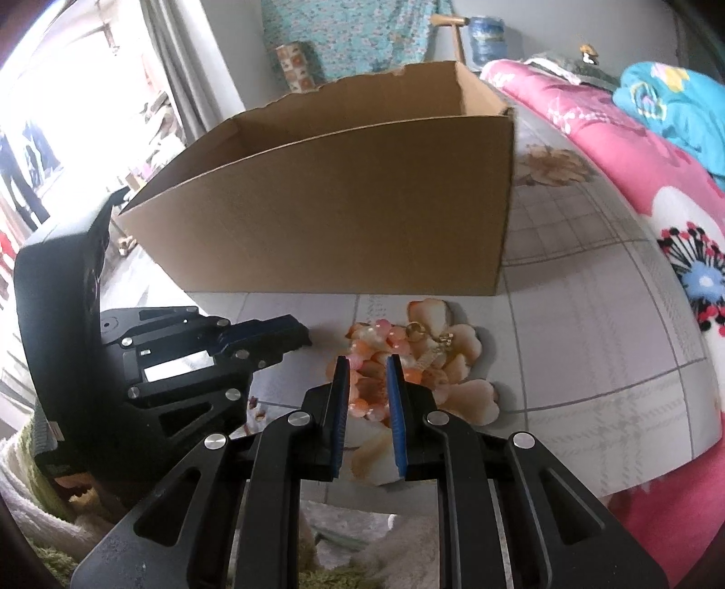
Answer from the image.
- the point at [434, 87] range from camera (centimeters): 22.6
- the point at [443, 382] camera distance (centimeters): 14.0
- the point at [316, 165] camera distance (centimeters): 10.8
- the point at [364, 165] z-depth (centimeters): 10.5
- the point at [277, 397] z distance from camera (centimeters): 15.7
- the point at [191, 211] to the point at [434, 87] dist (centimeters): 26.0
